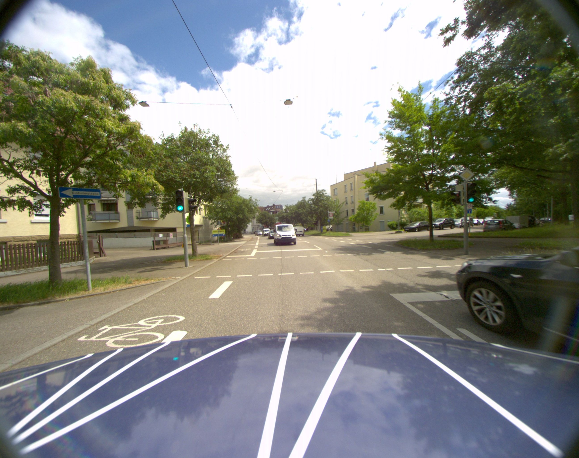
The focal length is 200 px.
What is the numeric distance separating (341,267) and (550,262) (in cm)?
632

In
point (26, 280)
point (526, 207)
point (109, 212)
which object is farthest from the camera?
point (526, 207)

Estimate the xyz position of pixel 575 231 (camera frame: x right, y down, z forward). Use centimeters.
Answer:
(2010, 3, 1434)

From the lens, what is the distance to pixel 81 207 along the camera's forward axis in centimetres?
655

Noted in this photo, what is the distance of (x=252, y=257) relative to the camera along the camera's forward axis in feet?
41.2

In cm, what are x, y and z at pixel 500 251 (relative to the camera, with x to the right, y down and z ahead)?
(1074, 104, 1039)

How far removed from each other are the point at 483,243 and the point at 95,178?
20.5m

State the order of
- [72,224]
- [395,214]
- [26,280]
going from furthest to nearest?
[395,214], [72,224], [26,280]

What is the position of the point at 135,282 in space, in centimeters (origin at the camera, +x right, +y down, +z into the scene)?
(-505, 166, 663)

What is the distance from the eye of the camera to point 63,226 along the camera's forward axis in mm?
12586

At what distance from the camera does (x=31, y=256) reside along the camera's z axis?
9.11m

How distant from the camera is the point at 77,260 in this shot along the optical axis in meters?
10.8

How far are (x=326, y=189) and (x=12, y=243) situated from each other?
3586 centimetres

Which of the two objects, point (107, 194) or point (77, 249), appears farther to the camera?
point (77, 249)

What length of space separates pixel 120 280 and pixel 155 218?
69.0ft

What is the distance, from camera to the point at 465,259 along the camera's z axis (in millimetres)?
9053

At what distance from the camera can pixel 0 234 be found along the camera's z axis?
10.1 m

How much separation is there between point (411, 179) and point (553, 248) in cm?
828

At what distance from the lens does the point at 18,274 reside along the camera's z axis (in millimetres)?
8675

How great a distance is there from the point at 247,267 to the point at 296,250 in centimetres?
665

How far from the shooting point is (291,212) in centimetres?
5992

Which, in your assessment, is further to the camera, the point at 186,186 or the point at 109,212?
the point at 109,212

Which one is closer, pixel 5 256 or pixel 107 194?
pixel 107 194
